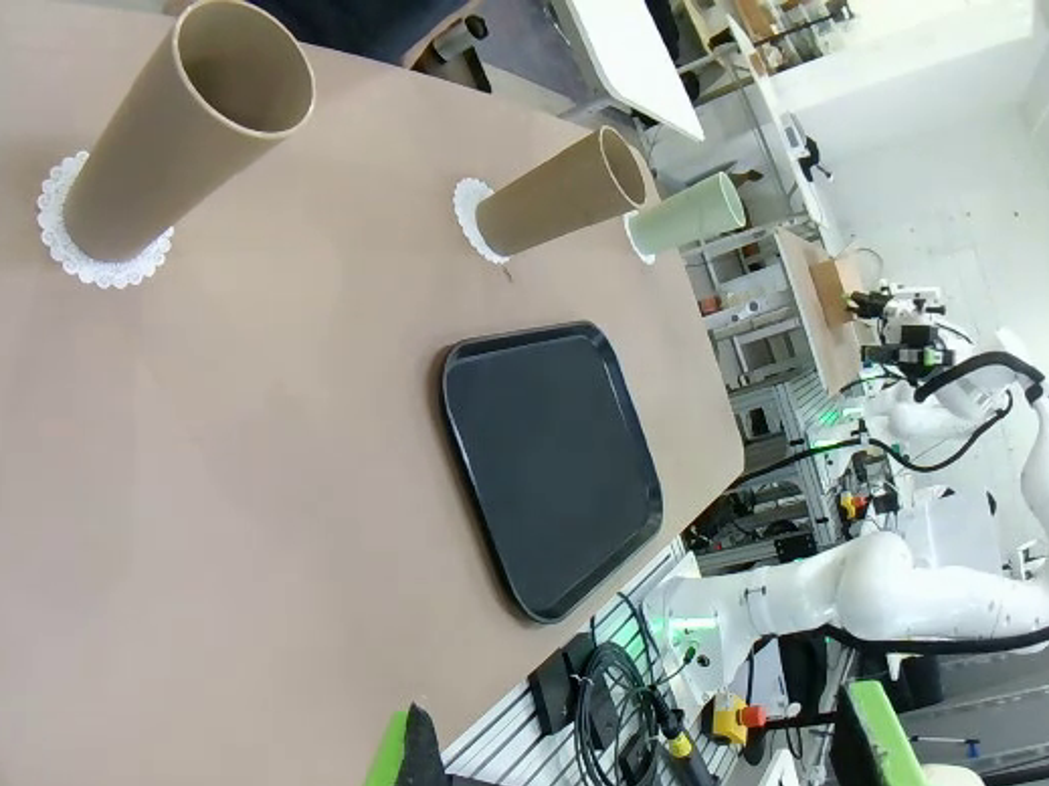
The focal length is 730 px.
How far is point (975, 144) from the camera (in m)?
4.02
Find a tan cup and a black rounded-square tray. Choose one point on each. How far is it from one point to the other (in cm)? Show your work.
Tan cup: at (168, 120), depth ≈ 26.1 cm
Black rounded-square tray: at (540, 415), depth ≈ 72.5 cm
Gap in the image plane ≈ 16.8 cm
Depth gap = 72.5 - 26.1 = 46.4 cm
Distance = sqrt(gap in the image plane^2 + depth gap^2) = sqrt(16.8^2 + 46.4^2) = 49.3 cm
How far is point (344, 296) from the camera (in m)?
0.53
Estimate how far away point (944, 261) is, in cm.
436.3
